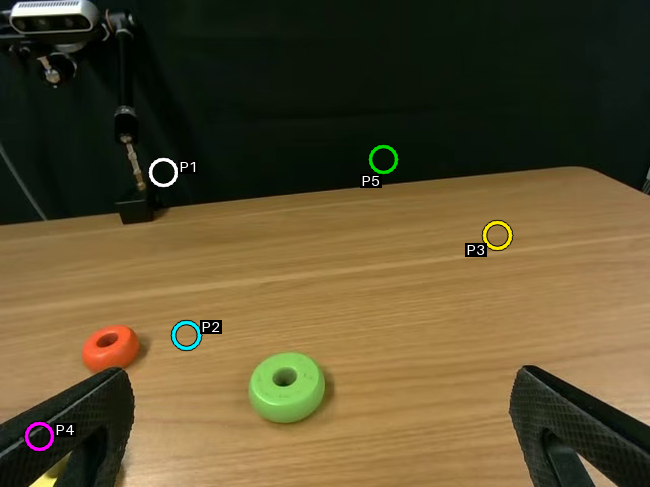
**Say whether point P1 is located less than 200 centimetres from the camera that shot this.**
yep

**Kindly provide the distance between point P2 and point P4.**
29.9 centimetres

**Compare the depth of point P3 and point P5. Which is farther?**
point P5

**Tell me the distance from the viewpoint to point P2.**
35.2 centimetres

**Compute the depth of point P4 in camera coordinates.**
6.6 centimetres

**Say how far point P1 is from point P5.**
40.6 centimetres

